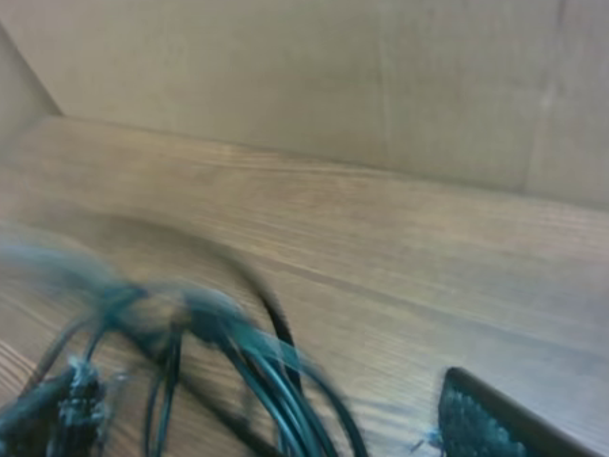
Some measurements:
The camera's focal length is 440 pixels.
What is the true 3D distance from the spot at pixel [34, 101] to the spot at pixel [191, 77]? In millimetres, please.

They're about 487 millimetres apart.

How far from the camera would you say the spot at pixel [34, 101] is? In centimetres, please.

Its depth is about 85.4 centimetres.

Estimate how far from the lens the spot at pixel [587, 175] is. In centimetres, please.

42.5 centimetres.

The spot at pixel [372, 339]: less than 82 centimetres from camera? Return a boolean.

True

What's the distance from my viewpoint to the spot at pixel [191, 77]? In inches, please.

The camera is 22.9 inches from the spot at pixel [191, 77].

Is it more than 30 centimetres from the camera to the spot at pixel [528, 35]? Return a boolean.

True

